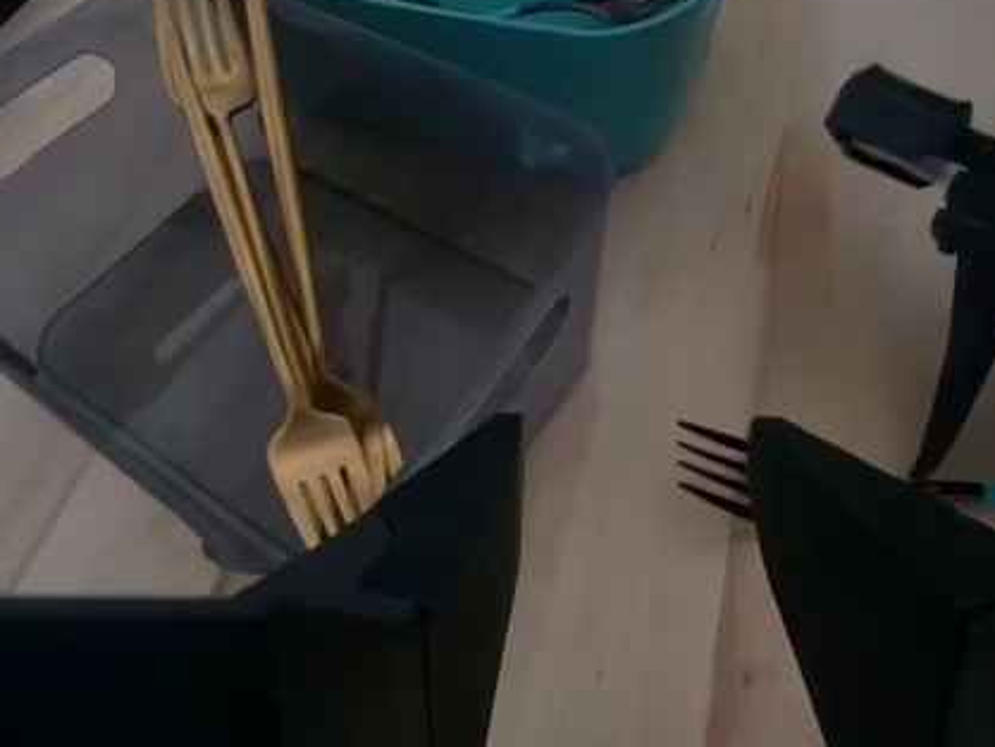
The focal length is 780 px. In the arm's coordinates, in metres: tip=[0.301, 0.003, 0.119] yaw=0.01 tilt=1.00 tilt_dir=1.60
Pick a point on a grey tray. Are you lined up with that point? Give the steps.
Grey tray: pixel (94, 199)
Going straight down, the gripper lands at: (631, 666)
Gap right in the picture ≈ -0.185 m
Gap up in the picture ≈ 0.149 m
Picture right, in the arm's axes = (cos(yaw), sin(yaw)) = (cos(0.01), sin(0.01)) = (1.000, 0.010)
Picture up, in the arm's axes = (-sin(yaw), cos(yaw)) = (-0.010, 1.000)
Move = gap right × picture right + gap up × picture up = -0.185 × (1.000, 0.010) + 0.149 × (-0.010, 1.000) = (-0.186, 0.147) m
New position = tip + move = (0.301, 0.003) + (-0.186, 0.147) = (0.115, 0.150) m
Distance to move = √((-0.186)² + 0.147²) = 0.237 m
Lined up (within 0.02 m)? 0.237 ≥ 0.02, so no
